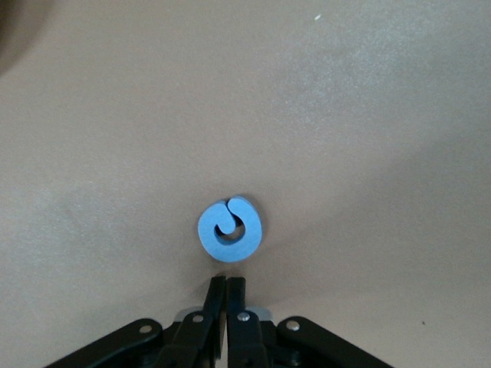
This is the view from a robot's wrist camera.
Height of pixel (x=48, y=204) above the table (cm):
0
